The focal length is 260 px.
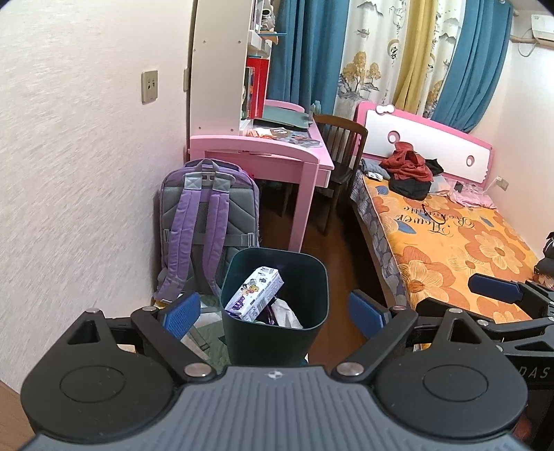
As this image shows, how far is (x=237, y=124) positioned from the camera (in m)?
0.87

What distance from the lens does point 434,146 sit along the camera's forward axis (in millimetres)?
1802

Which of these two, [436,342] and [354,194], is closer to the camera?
[436,342]

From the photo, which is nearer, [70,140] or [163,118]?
[70,140]

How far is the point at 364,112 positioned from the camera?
1.76 meters

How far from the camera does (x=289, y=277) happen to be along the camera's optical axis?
0.65m

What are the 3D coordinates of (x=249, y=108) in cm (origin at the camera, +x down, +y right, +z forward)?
(-51.2, -10.4, 100.1)

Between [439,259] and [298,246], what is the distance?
2.323ft

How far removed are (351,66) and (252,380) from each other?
6.728ft

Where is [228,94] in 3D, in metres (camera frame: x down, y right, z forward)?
(-0.477, -0.162, 0.811)

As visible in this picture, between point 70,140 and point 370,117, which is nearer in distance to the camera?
point 70,140

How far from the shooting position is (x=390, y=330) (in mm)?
78

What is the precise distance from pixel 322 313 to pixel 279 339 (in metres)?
0.11

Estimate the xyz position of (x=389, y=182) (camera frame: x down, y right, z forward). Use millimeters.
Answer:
(-342, 811, 1683)

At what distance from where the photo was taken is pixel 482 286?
169 mm

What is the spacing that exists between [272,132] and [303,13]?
111.2cm

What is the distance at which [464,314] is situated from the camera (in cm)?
7.8

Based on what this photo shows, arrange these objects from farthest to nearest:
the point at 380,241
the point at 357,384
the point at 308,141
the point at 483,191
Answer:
the point at 483,191 → the point at 380,241 → the point at 308,141 → the point at 357,384

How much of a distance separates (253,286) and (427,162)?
189.5cm

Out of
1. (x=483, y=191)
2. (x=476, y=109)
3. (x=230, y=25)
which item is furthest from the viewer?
(x=483, y=191)

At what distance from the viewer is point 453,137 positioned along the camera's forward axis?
1.75 m

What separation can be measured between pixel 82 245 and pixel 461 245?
1.66 m

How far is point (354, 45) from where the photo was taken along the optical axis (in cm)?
147.2
